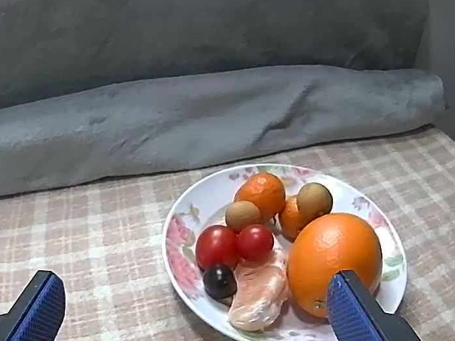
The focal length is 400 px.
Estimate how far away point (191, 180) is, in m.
0.385
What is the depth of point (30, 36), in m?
0.329
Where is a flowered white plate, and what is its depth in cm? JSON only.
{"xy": [185, 240], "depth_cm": 28.7}
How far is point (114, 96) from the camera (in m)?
0.368
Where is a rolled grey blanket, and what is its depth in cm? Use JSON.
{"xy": [100, 133], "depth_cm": 35.5}
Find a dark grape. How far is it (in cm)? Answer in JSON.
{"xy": [219, 280], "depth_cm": 24.4}
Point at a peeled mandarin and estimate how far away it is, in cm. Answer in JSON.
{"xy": [259, 299], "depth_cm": 22.7}
